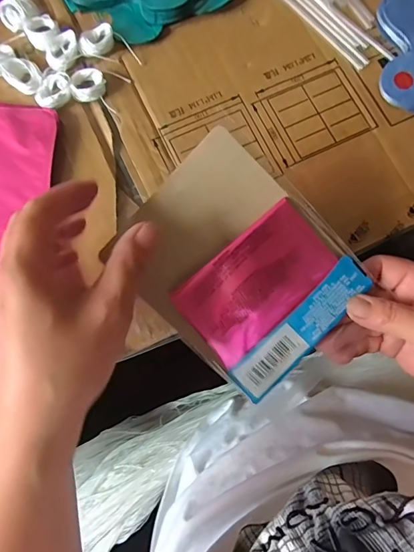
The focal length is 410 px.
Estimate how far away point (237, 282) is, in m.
0.257
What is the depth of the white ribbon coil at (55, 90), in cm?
33.8
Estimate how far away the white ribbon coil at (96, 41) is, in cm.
34.4
